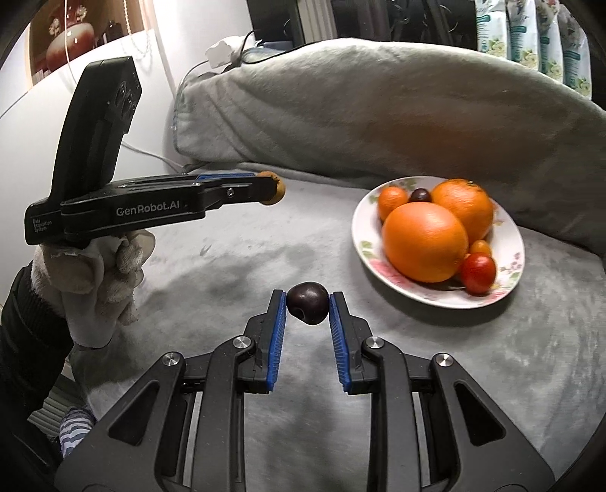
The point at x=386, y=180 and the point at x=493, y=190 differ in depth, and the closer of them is the point at x=493, y=190.
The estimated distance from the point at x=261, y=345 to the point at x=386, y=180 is 27 cm.
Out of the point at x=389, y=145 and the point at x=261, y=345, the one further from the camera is the point at x=389, y=145.
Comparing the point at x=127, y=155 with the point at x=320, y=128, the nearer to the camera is the point at x=320, y=128.
